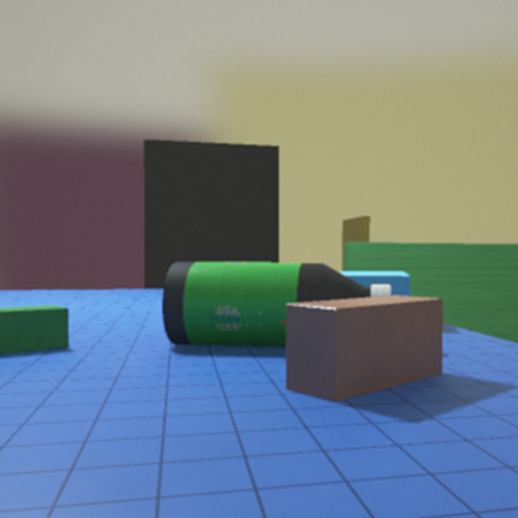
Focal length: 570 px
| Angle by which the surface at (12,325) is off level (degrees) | 90 |
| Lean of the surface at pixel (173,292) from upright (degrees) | 20 |
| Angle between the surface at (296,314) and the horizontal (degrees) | 90 |
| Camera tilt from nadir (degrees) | 90 |
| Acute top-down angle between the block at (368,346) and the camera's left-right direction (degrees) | 39 |
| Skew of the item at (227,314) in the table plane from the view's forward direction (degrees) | 79 |
